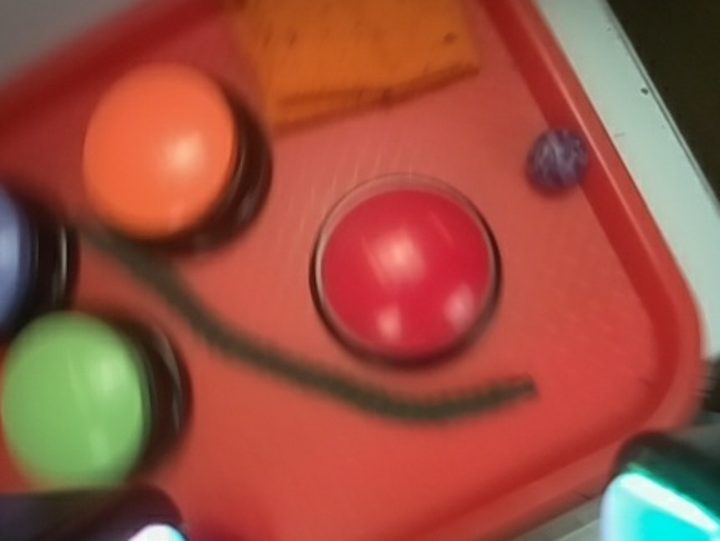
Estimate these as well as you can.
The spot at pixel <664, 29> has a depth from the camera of 299 millimeters.
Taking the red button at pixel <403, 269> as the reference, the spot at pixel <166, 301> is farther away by 44 millimeters.
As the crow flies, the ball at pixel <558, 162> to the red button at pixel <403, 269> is 83 millimeters.
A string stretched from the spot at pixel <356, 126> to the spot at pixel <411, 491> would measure 180 millimeters.
